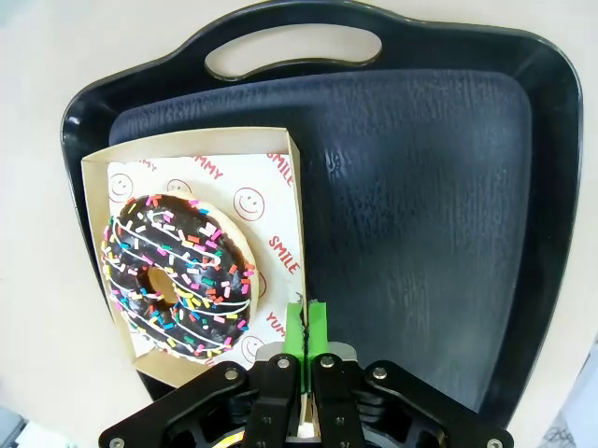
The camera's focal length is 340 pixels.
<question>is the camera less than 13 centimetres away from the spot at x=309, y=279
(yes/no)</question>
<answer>no</answer>
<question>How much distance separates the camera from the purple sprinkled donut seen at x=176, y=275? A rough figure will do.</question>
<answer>15 centimetres</answer>
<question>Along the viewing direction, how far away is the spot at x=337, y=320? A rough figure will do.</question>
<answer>21 centimetres</answer>
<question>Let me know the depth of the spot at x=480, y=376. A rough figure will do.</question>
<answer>21 centimetres</answer>
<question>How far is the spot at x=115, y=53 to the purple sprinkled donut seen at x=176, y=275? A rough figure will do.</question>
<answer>14 centimetres</answer>
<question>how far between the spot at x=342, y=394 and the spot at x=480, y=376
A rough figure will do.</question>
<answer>19 centimetres</answer>
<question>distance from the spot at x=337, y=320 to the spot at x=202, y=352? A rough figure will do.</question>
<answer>9 centimetres</answer>
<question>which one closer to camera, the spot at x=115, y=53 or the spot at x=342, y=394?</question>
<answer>the spot at x=342, y=394</answer>
